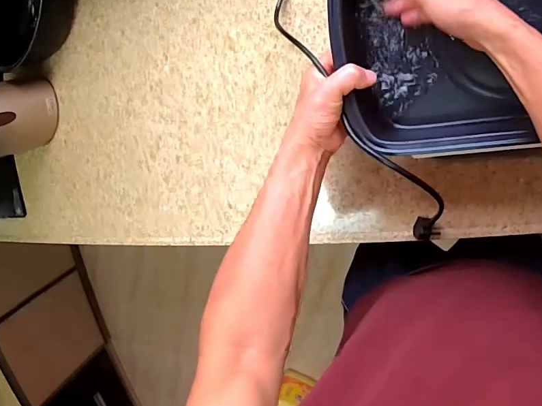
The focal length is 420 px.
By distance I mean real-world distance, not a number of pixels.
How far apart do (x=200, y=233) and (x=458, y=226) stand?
410 mm

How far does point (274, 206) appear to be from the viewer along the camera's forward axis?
0.418 m

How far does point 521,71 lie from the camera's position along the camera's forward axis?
0.290 metres

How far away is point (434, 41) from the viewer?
416mm

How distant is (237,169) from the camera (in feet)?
2.081

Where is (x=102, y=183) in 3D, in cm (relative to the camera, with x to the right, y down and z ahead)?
(-31.9, -3.2, 74.3)

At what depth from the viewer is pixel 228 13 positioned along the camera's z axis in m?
0.571

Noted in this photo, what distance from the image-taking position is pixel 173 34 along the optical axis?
2.003 ft

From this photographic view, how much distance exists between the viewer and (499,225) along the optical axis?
1.711 ft

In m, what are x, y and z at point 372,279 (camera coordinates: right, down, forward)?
(0.156, 0.120, 0.642)

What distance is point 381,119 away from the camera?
46.3 cm

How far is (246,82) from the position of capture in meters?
0.592

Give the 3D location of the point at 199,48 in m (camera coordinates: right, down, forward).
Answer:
(-0.116, -0.228, 0.601)
